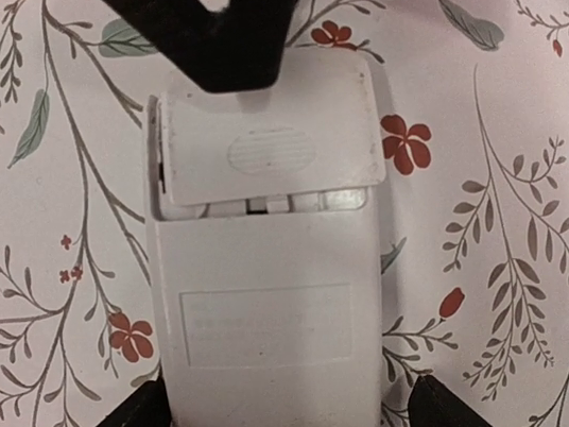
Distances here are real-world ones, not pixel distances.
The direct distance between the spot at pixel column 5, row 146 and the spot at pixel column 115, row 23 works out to 5.4 cm.
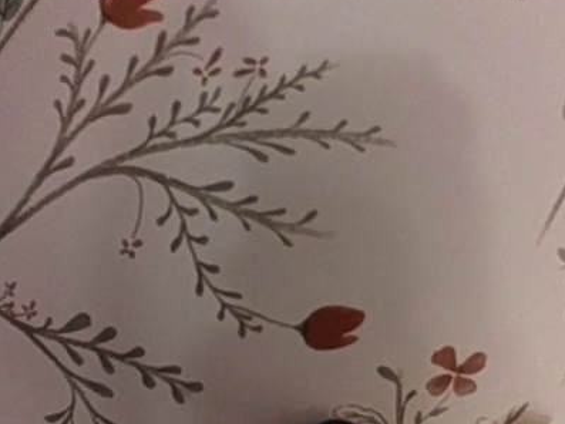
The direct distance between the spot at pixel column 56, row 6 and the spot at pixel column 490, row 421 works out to 12.3 cm.
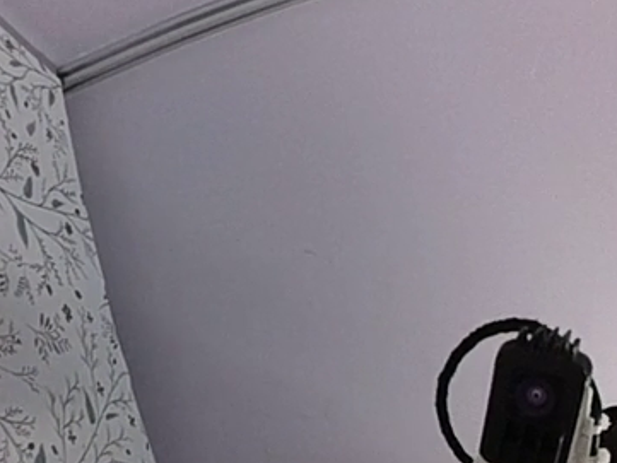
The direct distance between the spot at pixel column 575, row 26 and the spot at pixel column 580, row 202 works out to 25.0 cm.
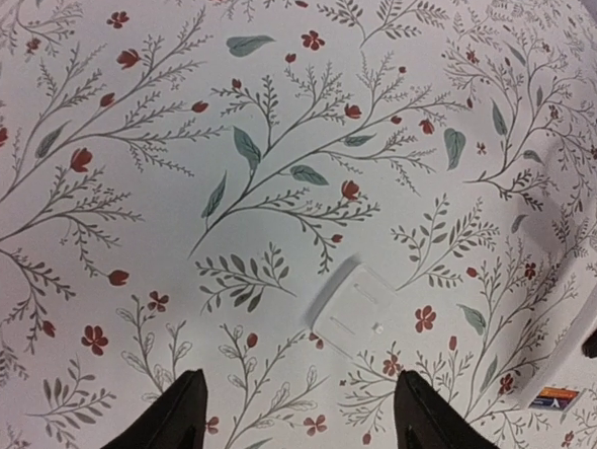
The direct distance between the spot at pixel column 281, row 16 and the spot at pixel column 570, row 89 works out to 31.3 cm.
